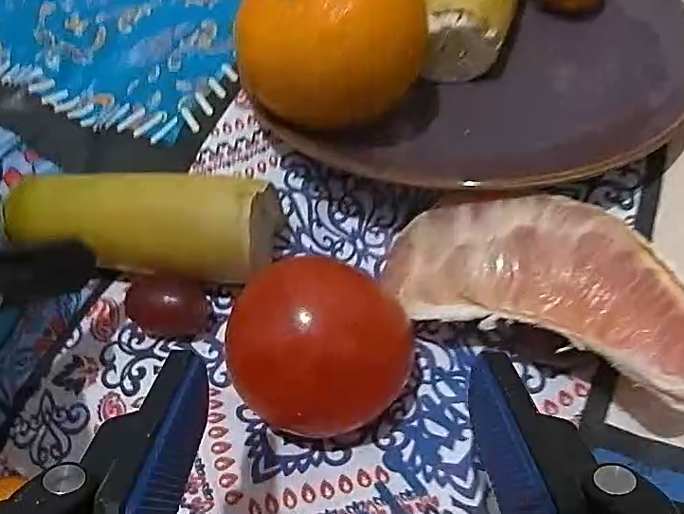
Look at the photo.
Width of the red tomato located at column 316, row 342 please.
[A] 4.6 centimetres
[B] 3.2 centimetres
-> A
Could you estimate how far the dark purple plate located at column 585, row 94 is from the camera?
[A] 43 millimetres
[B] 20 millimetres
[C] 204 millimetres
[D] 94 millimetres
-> C
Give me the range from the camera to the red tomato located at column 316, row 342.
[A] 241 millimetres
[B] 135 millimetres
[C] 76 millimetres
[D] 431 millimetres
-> B
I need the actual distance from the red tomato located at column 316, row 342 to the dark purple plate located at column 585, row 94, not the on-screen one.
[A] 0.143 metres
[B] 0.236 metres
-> A
